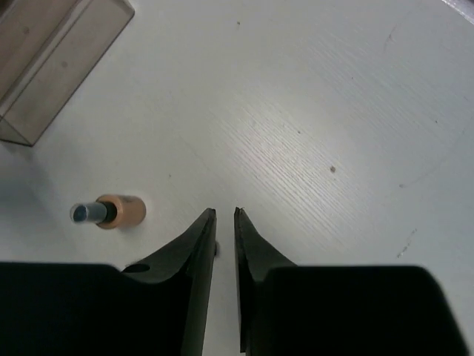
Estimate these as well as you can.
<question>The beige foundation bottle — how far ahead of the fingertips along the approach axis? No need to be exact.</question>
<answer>3 in</answer>
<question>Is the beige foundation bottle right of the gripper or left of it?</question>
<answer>left</answer>
